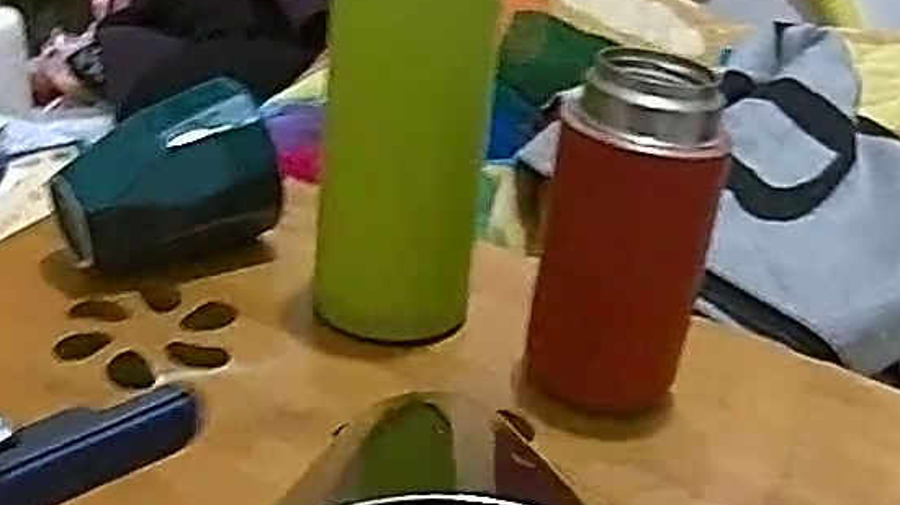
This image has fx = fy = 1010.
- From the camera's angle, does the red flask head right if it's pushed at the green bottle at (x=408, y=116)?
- no
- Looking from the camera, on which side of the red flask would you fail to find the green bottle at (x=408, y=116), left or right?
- right
